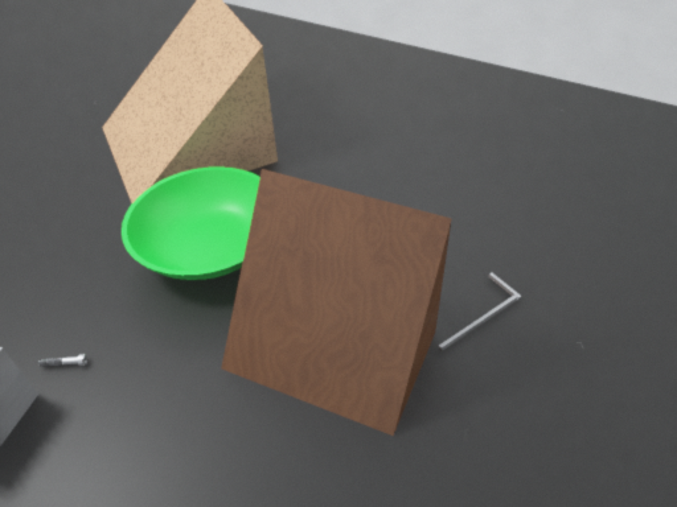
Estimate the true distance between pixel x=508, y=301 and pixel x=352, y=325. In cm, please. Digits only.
10.2
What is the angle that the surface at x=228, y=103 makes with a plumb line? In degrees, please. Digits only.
1
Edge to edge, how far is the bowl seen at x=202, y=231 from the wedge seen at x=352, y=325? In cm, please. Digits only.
0.9
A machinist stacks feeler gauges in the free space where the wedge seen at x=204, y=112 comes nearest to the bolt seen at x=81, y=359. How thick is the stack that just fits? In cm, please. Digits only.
12.3
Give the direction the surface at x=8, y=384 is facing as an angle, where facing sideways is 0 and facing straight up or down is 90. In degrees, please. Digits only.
0
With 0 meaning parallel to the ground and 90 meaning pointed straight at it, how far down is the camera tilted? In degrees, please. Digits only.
46
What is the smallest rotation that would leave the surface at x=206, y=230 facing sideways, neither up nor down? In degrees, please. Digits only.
90
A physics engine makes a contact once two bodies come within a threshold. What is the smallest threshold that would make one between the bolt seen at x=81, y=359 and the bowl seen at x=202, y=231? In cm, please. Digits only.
5.6
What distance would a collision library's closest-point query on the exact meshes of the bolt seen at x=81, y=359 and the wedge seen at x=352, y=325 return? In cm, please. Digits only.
7.3
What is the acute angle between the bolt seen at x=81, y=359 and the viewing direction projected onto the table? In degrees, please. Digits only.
89
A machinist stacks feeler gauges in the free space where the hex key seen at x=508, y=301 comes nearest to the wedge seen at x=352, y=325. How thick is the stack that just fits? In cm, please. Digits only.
0.4
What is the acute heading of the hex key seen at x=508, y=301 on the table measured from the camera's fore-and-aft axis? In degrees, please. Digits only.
56
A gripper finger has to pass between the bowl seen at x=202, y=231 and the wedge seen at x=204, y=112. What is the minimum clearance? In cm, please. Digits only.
1.2
